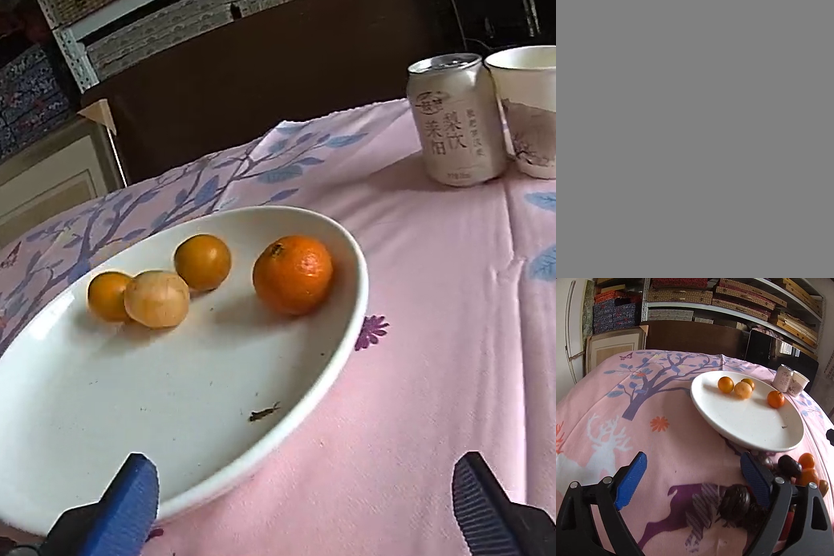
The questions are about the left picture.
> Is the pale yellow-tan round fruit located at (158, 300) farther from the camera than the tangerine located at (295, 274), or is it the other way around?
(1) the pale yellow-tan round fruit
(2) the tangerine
1
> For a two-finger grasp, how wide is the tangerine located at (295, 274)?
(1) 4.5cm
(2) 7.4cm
1
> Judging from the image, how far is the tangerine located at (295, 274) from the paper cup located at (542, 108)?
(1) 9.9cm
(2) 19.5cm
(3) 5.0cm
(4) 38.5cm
2
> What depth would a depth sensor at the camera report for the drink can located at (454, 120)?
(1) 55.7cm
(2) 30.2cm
2
